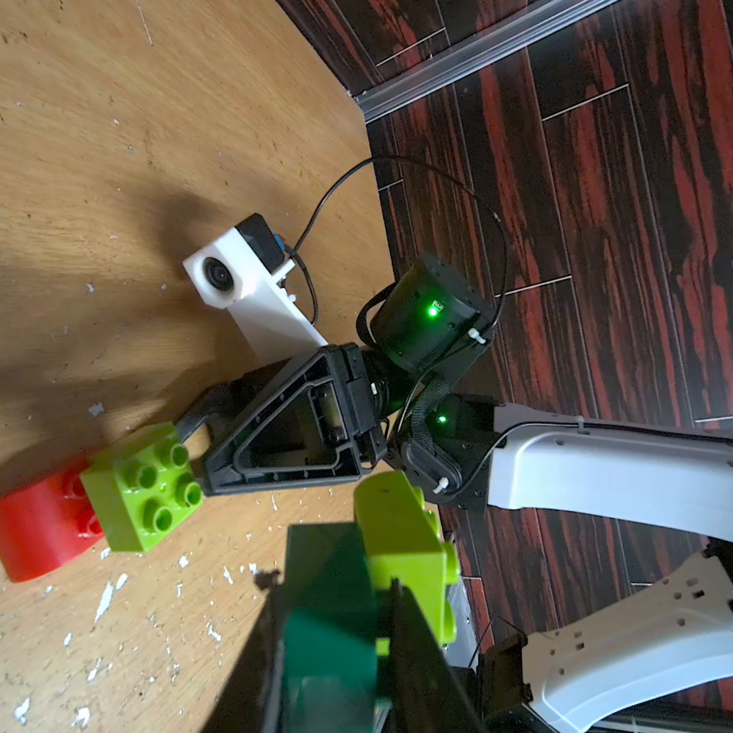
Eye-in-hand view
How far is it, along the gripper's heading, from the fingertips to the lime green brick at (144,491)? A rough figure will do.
approximately 5cm
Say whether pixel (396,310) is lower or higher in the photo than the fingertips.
higher
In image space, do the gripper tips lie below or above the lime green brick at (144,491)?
below
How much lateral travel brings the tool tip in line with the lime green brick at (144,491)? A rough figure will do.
7cm to the left
